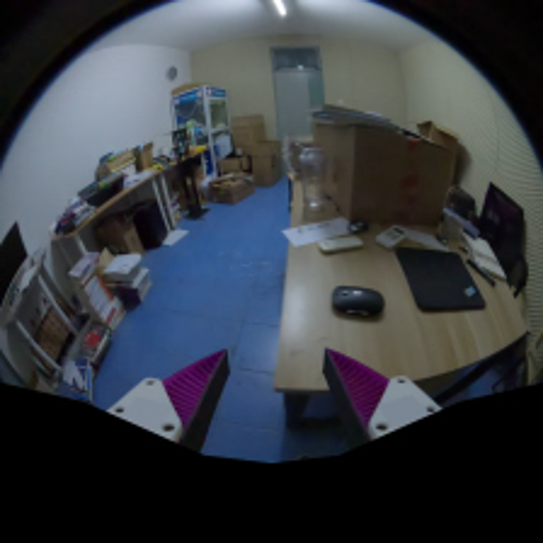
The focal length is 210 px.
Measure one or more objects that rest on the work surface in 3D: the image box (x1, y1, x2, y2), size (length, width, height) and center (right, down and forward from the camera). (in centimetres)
black computer mouse: [332, 286, 385, 318]; [10.1, 4.2, 3.2]; [16.1, 5.7, 36.4] cm

